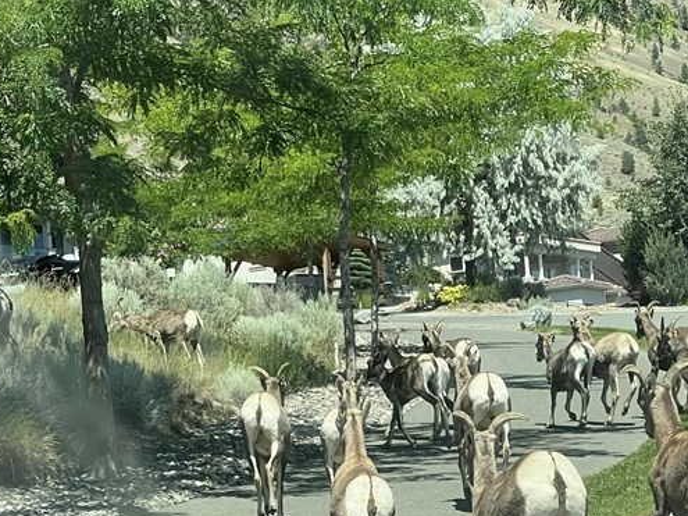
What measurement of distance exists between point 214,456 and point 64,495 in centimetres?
343

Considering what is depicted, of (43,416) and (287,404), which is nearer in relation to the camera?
(43,416)

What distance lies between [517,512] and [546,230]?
6027cm

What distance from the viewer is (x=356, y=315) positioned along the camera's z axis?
55.5 meters

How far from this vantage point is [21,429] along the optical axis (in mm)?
16279

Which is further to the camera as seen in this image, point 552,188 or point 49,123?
point 552,188

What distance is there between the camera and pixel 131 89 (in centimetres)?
1757

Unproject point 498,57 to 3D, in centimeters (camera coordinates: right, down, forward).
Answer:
(247, -320, 2406)

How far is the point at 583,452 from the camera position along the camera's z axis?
18082mm

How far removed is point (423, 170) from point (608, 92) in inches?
134

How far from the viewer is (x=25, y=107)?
14949mm

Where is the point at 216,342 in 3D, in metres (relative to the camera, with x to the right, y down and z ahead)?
(-2.40, 1.59, 28.17)

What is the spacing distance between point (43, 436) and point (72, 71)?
4.08 m

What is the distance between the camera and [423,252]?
73257 millimetres

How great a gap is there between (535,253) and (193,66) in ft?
202

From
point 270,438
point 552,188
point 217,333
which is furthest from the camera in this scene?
point 552,188

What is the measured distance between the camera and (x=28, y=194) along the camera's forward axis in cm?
1480

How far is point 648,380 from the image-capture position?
11292 millimetres

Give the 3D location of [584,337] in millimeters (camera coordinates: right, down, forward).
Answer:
(3456, 1138, 21517)

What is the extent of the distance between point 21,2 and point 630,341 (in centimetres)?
1049

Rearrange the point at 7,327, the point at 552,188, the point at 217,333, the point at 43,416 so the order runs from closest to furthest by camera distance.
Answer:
the point at 43,416, the point at 7,327, the point at 217,333, the point at 552,188

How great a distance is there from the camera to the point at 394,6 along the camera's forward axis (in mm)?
17217

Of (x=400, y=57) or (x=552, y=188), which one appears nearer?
(x=400, y=57)
